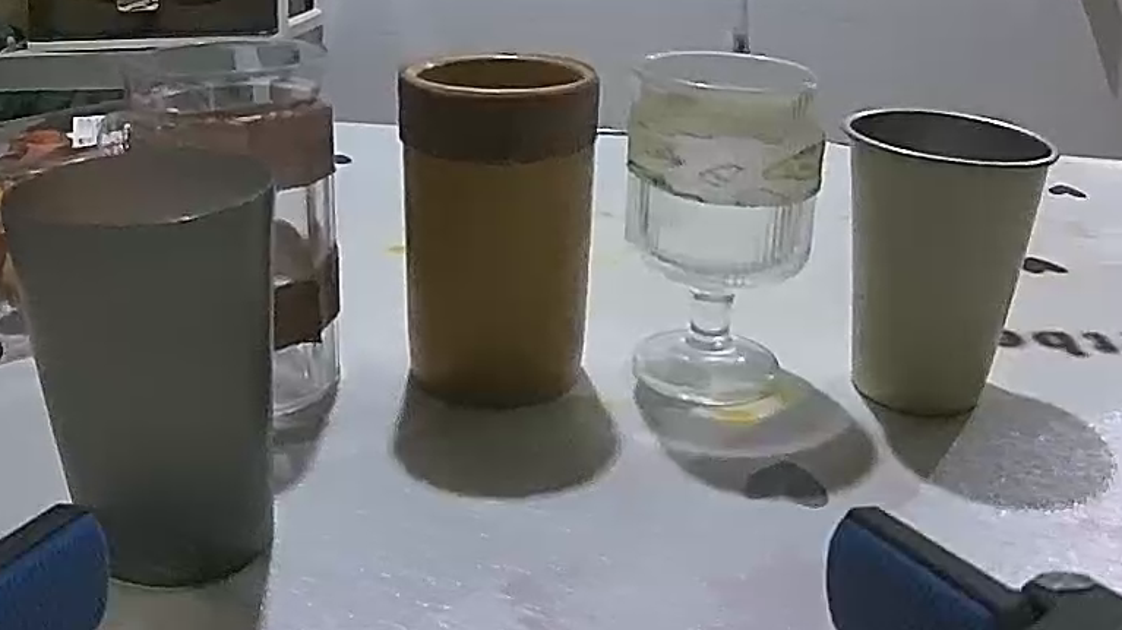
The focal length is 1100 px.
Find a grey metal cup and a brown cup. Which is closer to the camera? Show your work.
Grey metal cup: pixel (141, 253), depth ≈ 25.8 cm
Brown cup: pixel (498, 127), depth ≈ 36.4 cm
Compare the depths: 25.8 < 36.4
Answer: grey metal cup
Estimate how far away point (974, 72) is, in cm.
128.6
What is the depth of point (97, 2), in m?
1.204
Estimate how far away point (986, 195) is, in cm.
34.3
